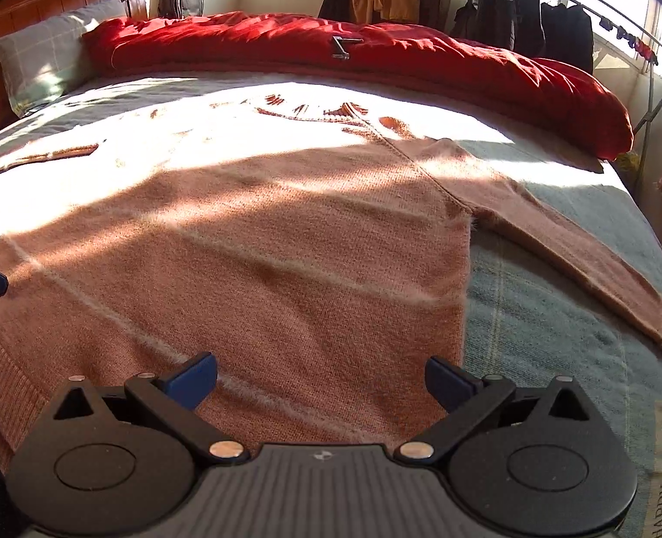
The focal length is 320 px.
[INFO] the red duvet at pixel [377, 49] distance from viewpoint: 0.609 meters
[INFO] range to the salmon-pink knit sweater at pixel [256, 261]: 0.225 meters
[INFO] deeper of the grey-green bedspread at pixel [550, 339] and the spot at pixel [147, 341]: the grey-green bedspread at pixel [550, 339]
[INFO] the spot at pixel [114, 203] depth: 0.265 meters
[INFO] deeper object, the spot at pixel [148, 298] vs the spot at pixel [171, 214]: the spot at pixel [171, 214]
[INFO] depth at the spot at pixel [471, 422]: 0.065 meters
[INFO] dist the grey-green bedspread at pixel [550, 339] to the salmon-pink knit sweater at pixel [256, 261]: 0.232 meters
